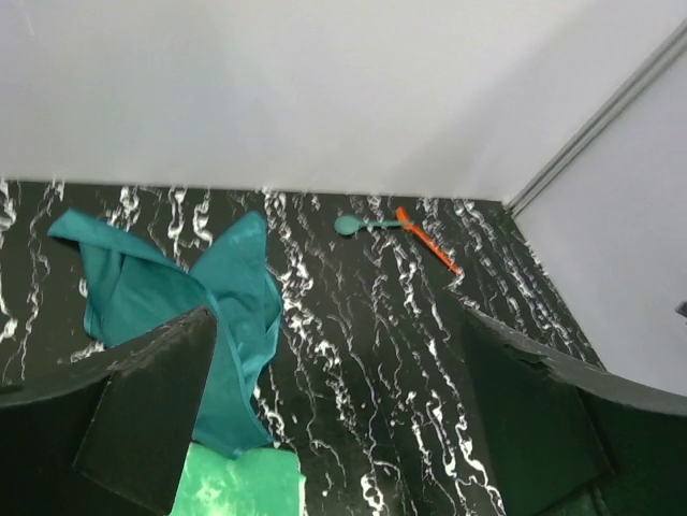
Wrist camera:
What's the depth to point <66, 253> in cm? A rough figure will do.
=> Maybe 57 cm.
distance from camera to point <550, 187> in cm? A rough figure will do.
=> About 98 cm.
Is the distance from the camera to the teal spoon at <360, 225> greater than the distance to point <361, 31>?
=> Yes.
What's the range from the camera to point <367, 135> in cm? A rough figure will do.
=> That's 73 cm.
